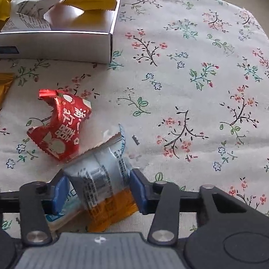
Input: Is the larger red wrapper at (62, 134) further back in the scene than the orange packet at (109, 209)? (Y/N)
Output: Y
Input: For this image, determine the depth of the surface at (14, 196). Report lengths in cm. Digits only.
Output: 7.8
Input: Camera-wise, the surface at (49, 36) or the surface at (254, 250), which is closer?
Output: surface at (254, 250)
Input: The surface at (195, 102) is how far from the camera in cm? Digits only.
Output: 22.6
Input: Estimate the real-world distance between the orange packet at (109, 209) and the larger red wrapper at (62, 134). Report lengths in cm. Digits only.
Output: 7.0
